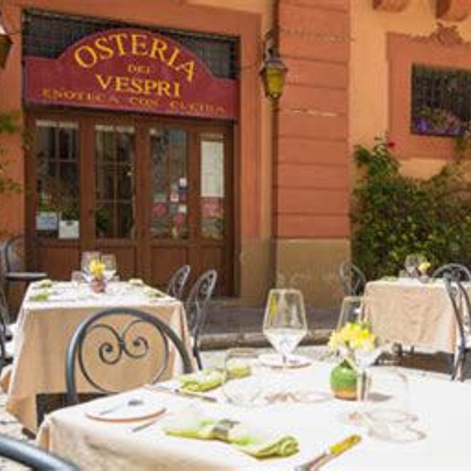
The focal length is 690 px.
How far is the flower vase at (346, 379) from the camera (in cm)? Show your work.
Edges: (344, 359), (344, 399)
Real span: about 10.3 cm
Apparent span = 399 - 359 = 40 px
Depth = focal length * real span / apparent span = 690 * 10.3 / 40 = 177.7 cm
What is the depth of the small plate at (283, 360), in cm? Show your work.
Edges: (257, 359), (311, 362)
Real span: about 16.6 cm
Apparent span = sqrt((311 - 257)^2 + (362 - 359)^2) = 54 px
Depth = focal length * real span / apparent span = 690 * 16.6 / 54 = 212.1 cm
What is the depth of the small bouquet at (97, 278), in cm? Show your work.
Edges: (96, 259), (98, 293)
Real span: about 22.3 cm
Apparent span = sqrt((98 - 96)^2 + (293 - 259)^2) = 34 px
Depth = focal length * real span / apparent span = 690 * 22.3 / 34 = 452.6 cm
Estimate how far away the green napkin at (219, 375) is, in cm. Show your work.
Edges: (179, 386), (251, 369)
Real span: about 19.6 cm
Apparent span = sqrt((251 - 179)^2 + (386 - 369)^2) = 74 px
Depth = focal length * real span / apparent span = 690 * 19.6 / 74 = 182.8 cm
